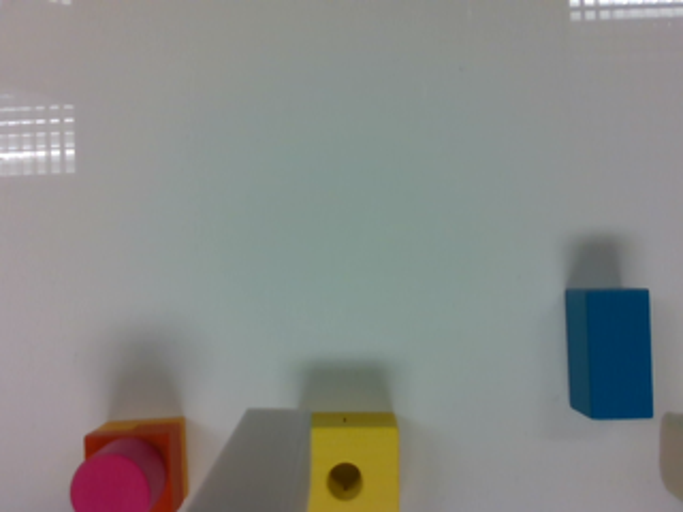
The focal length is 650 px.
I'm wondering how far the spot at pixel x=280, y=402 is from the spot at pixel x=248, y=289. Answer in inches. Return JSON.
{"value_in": 2.4}
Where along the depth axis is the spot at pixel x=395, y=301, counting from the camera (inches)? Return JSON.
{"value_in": 13.1}
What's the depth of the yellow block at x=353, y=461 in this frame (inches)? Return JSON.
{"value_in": 12.0}
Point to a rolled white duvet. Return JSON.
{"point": null}
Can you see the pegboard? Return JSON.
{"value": false}
